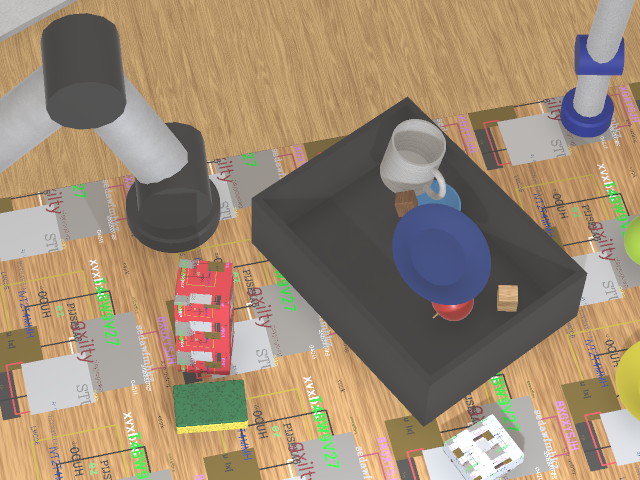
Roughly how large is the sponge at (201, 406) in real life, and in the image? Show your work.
True size ≈ 10.1 cm
Edge pixels: (174, 409), (245, 403)
Size in the image = sqrt((245 - 174)^2 + (409 - 403)^2) = 71 px
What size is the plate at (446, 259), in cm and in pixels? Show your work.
True size ≈ 15.6 cm
Edge pixels: (403, 216), (479, 292)
Size in the image = sqrt((479 - 403)^2 + (292 - 216)^2) = 107 px
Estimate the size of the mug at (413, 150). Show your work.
True size ≈ 10.3 cm
Edge pixels: (413, 119), (413, 189)
Size in the image = 189 - 119 = 70 px
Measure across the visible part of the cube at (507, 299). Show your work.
True size ≈ 3.7 cm
Edge pixels: (507, 285), (507, 310)
Size in the image = 310 - 285 = 25 px
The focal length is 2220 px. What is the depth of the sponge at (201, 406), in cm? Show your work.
Depth = focal length * true size / size in the image = 2220 * 10.1 / 71 = 315.8 cm
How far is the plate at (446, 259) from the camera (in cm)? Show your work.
Depth = focal length * true size / size in the image = 2220 * 15.6 / 107 = 323.7 cm
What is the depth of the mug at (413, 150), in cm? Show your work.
Depth = focal length * true size / size in the image = 2220 * 10.3 / 70 = 326.7 cm
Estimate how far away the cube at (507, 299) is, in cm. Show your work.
Depth = focal length * true size / size in the image = 2220 * 3.7 / 25 = 328.6 cm
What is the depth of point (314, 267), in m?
3.19
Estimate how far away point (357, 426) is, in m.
3.18
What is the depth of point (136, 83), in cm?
431.5
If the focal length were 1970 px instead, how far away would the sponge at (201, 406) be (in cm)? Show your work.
Depth = focal length * true size / size in the image = 1970 * 10.1 / 71 = 280.2 cm
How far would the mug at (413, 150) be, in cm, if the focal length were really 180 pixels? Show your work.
Depth = focal length * true size / size in the image = 180 * 10.3 / 70 = 26.5 cm
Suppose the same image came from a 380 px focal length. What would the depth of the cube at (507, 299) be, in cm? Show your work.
Depth = focal length * true size / size in the image = 380 * 3.7 / 25 = 56.2 cm
